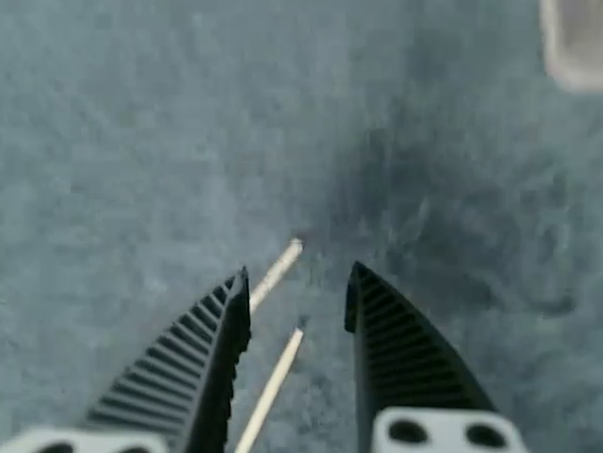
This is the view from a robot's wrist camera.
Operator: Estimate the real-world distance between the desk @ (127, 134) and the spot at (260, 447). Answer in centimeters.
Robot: 16.2 centimeters
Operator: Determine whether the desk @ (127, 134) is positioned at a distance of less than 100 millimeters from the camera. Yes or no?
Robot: no
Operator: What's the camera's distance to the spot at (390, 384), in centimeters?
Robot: 8.7 centimeters
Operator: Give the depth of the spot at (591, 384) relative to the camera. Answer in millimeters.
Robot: 200 millimeters
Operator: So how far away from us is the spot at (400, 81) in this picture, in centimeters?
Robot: 22.8 centimeters
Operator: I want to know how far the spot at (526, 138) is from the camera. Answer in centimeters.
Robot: 21.9 centimeters
